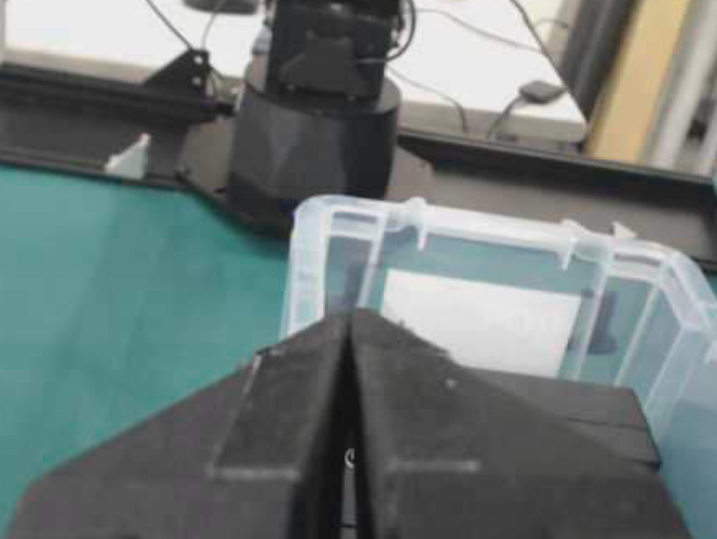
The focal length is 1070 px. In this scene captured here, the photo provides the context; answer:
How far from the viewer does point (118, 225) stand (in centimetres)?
72.8

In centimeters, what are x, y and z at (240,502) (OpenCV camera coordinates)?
(-1.0, 1.9, 8.9)

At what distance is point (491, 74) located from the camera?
1211 mm

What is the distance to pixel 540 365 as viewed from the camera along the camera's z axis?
50.0 cm

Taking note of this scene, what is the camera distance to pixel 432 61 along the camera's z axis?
3.995 feet

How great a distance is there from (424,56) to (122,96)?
0.438 m

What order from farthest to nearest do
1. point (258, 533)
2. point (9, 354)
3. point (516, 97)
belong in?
1. point (516, 97)
2. point (9, 354)
3. point (258, 533)

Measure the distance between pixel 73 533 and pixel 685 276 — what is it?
0.420 meters

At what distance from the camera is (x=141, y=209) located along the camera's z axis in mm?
756

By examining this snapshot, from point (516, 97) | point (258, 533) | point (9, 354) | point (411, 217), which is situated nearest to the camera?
point (258, 533)

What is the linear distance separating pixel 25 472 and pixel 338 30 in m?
0.350

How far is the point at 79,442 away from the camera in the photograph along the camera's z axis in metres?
0.535

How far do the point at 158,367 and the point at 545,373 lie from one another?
22.3 centimetres

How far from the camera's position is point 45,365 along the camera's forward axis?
58.5 centimetres

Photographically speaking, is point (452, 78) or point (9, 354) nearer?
point (9, 354)

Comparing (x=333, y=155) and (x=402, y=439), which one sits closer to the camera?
(x=402, y=439)

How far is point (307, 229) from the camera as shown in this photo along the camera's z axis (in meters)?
0.457

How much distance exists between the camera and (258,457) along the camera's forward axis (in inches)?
3.83

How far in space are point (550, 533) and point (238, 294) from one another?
60.0cm

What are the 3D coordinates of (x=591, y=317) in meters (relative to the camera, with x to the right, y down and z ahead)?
(0.108, 0.022, 0.493)

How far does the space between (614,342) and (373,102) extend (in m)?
0.304

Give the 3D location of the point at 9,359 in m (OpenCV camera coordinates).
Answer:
(-0.192, 0.049, 0.584)

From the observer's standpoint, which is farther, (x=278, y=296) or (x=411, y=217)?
(x=278, y=296)
